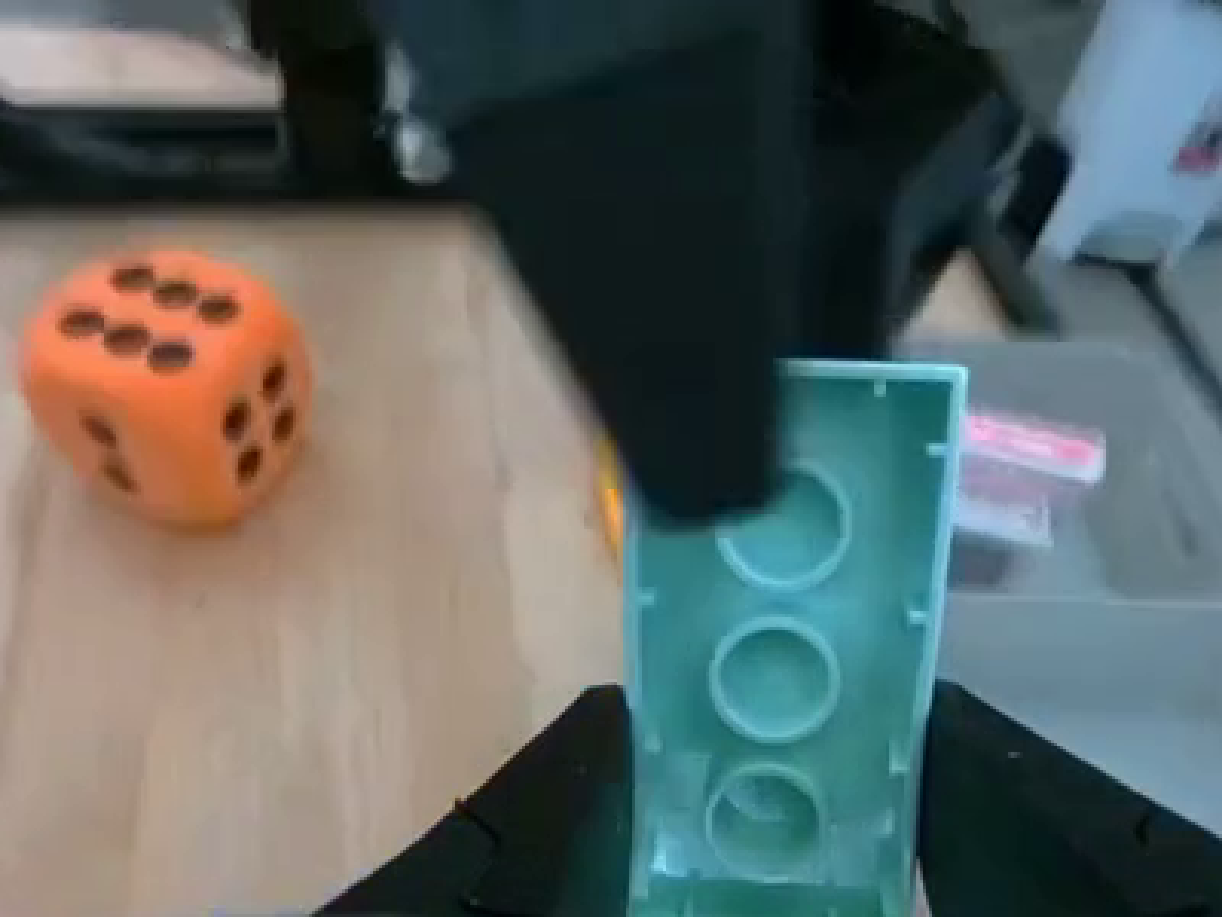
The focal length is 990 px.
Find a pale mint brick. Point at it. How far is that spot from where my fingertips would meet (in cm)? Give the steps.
Where the fingertips would meet: at (766, 723), depth: about 10.9 cm
Pale mint brick: at (783, 689), depth: about 10.0 cm
Ahead = object depth - fingertip depth = 10.0 - 10.9 = -0.9 cm
Right of the fingertips: about 0.1 cm
Down from the fingertips: about -0.5 cm
Straight-line distance = sqrt(ahead^2 + right^2 + down^2) = sqrt((-0.9)^2 + 0.1^2 + (-0.5)^2) = 1.0 cm
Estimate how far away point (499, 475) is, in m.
0.450
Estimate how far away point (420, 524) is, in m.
0.429
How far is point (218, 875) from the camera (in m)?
0.333
